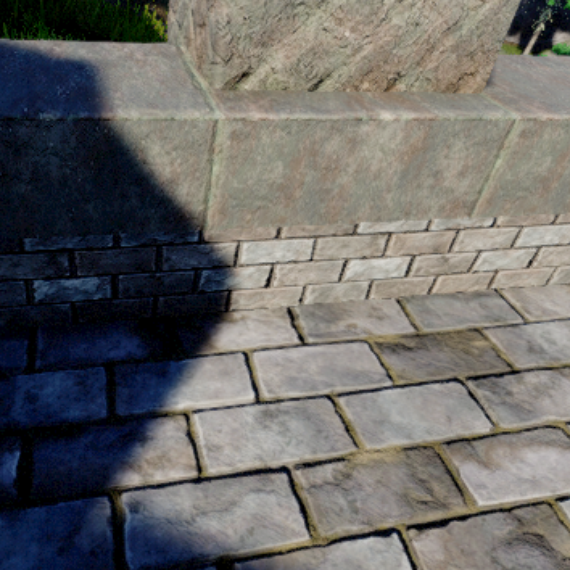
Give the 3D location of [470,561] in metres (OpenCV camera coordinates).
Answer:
(0.60, 0.91, 1.99)

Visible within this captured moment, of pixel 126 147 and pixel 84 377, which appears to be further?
pixel 84 377

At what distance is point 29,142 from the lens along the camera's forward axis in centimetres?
169

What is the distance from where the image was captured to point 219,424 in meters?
2.12

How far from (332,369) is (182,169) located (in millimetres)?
1142

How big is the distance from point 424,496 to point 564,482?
23.0 inches

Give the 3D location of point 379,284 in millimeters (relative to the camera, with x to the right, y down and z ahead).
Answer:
(470, -22, 2848)

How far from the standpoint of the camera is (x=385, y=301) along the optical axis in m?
2.93

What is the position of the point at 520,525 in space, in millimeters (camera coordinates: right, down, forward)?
(817, 844, 2148)

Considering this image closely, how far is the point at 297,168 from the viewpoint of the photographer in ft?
7.09

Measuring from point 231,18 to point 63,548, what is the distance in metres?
1.97

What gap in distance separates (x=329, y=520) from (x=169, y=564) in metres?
0.58

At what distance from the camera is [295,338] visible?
8.47 ft

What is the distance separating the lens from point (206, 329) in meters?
2.51

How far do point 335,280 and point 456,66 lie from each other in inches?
45.3

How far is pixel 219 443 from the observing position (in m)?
2.06

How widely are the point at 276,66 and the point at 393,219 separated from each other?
92cm

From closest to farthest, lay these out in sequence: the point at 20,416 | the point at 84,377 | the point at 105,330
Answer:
the point at 20,416, the point at 84,377, the point at 105,330

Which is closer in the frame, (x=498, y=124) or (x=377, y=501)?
(x=377, y=501)

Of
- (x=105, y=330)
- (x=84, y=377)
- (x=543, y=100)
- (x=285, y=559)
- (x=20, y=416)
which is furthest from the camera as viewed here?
(x=543, y=100)

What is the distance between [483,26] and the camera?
7.64 feet

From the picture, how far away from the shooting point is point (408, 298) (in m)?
2.97
